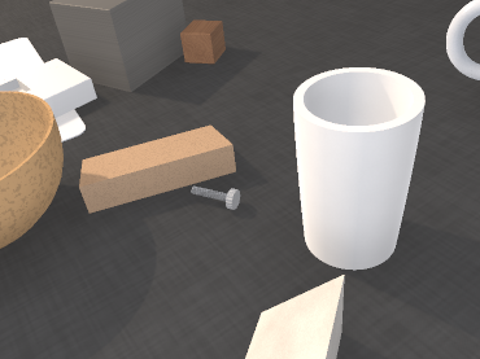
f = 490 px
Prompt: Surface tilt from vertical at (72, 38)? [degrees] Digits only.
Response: 0

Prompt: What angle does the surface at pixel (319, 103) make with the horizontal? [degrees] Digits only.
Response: 89

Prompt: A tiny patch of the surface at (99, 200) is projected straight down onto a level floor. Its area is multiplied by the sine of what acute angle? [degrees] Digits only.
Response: 0

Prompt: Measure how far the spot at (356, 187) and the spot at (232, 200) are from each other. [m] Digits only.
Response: 0.089

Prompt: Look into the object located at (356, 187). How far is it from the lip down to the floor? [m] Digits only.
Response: 0.076

